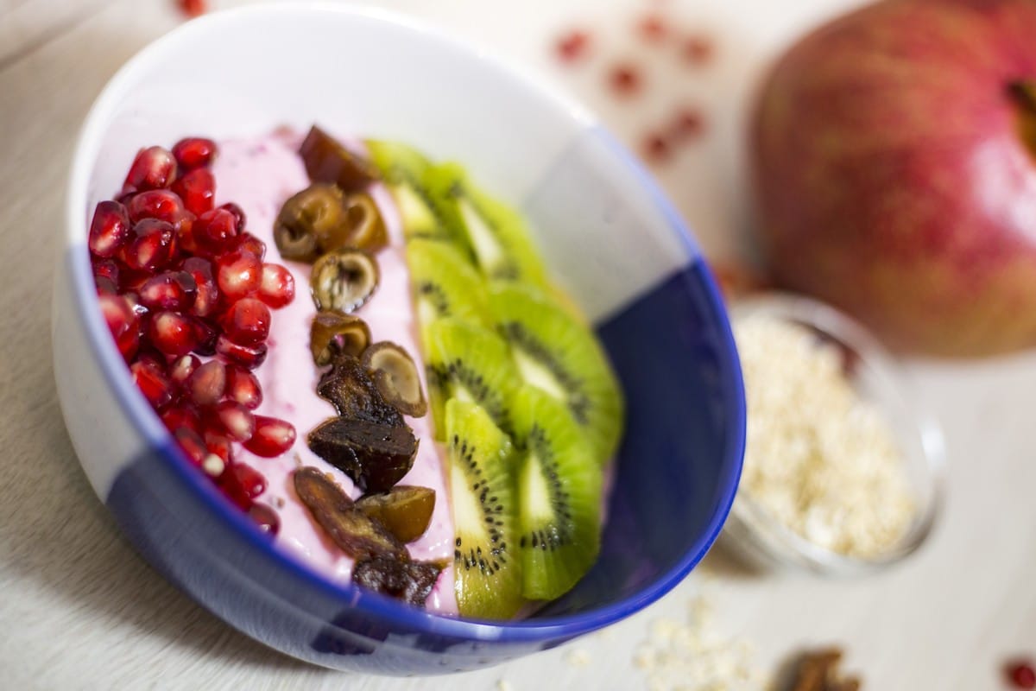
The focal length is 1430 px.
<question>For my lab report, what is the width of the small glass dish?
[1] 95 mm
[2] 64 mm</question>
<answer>[2] 64 mm</answer>
